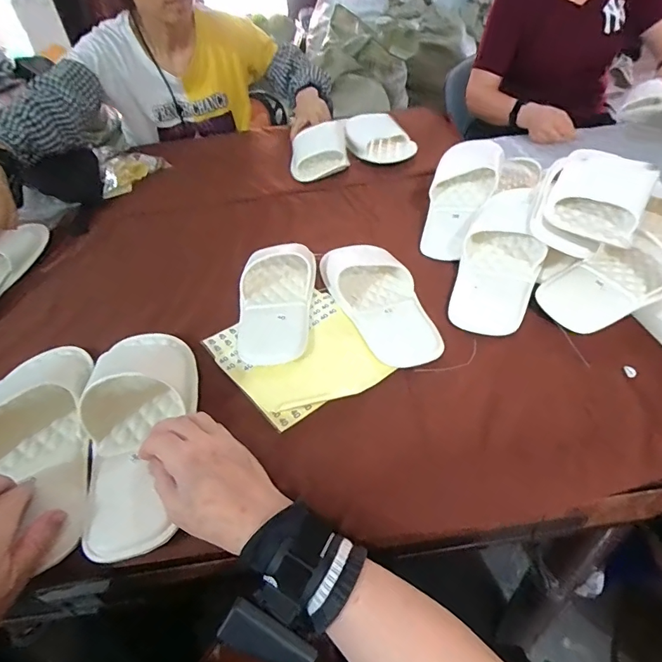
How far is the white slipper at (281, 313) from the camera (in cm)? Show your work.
Edges: (280, 245), (273, 365)
Physical size across the view: about 14.7 cm
Size in pixels = sqrt((280 - 273)^2 + (365 - 245)^2) = 120 px
Focal length: about 440 px
Distance from the camera = focal length * physical size / size in pixels = 440 * 14.7 / 120 = 53.9 cm
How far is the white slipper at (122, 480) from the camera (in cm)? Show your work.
Edges: (139, 334), (139, 556)
Physical size across the view: about 20.9 cm
Size in pixels = 556 - 334 = 222 px
Distance from the camera = focal length * physical size / size in pixels = 440 * 20.9 / 222 = 41.4 cm
